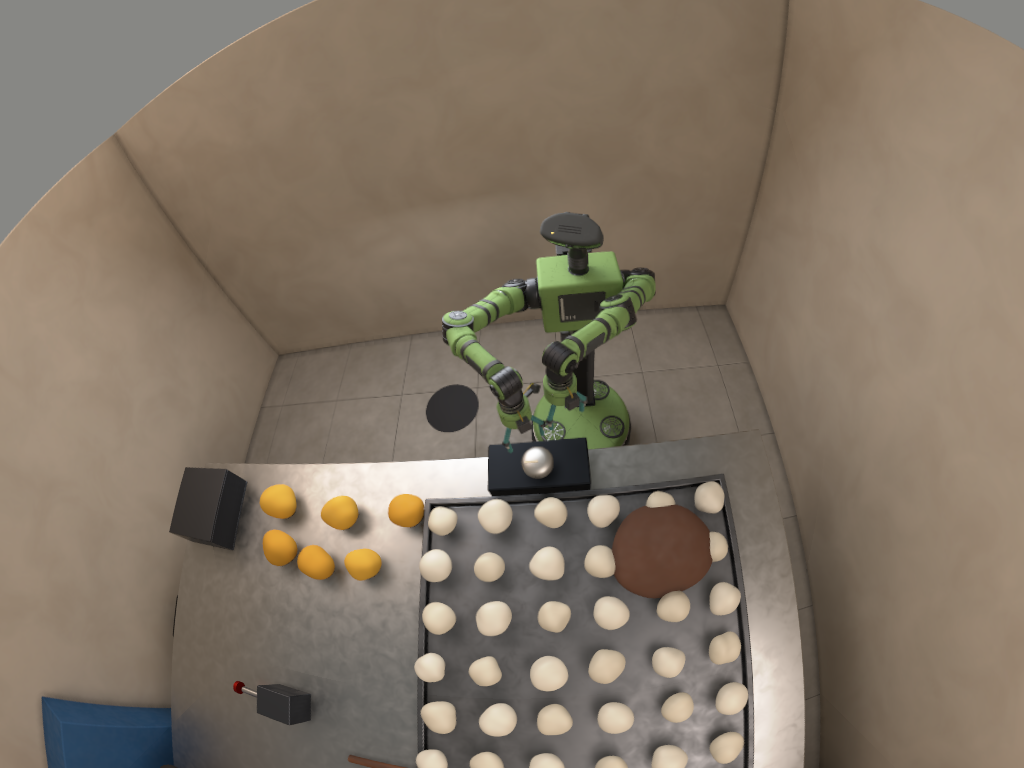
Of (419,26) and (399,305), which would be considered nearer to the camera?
(419,26)

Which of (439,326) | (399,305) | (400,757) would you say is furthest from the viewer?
(439,326)

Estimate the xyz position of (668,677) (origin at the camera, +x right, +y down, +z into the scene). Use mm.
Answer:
(474, 889, 921)

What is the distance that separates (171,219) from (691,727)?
149.54 inches

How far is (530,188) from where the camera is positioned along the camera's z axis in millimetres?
2019

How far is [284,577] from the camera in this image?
1335mm

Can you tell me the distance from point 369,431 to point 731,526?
2.262 meters

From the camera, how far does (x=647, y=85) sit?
147.7 centimetres

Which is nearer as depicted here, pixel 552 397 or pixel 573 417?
pixel 552 397

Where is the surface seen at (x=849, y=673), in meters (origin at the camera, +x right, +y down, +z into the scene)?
(1.623, 1.392, 1.062)

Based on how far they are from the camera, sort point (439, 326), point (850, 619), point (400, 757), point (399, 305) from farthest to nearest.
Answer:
point (439, 326), point (399, 305), point (850, 619), point (400, 757)

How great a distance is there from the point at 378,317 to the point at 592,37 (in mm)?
2331

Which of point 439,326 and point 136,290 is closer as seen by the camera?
point 136,290

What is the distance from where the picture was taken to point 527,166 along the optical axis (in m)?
1.903

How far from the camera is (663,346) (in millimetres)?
2632

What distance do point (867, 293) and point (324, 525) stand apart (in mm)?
2449

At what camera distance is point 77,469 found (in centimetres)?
117.6

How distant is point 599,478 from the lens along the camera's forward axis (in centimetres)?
140.3

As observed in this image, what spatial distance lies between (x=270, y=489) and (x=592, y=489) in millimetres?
1306

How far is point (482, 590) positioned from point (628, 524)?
20.92 inches

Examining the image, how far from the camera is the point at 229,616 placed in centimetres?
124.4

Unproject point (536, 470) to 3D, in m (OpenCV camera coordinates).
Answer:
(0.082, 0.291, 1.326)

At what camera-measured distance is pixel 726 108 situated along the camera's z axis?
1513mm
